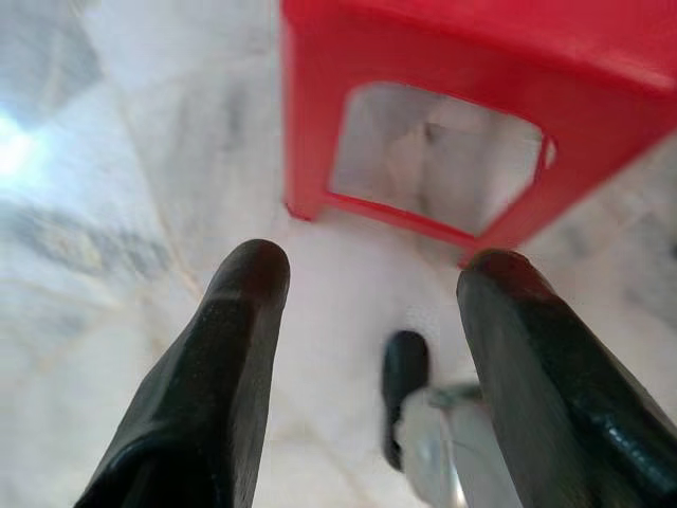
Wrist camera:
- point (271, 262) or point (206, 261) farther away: Point (206, 261)
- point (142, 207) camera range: 66.0 cm
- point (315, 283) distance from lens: 64.9 cm
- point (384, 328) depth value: 64.4 cm
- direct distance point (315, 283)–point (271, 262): 55.5 cm
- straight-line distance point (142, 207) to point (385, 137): 39.9 cm
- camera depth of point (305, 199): 57.2 cm
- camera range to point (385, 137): 68.4 cm
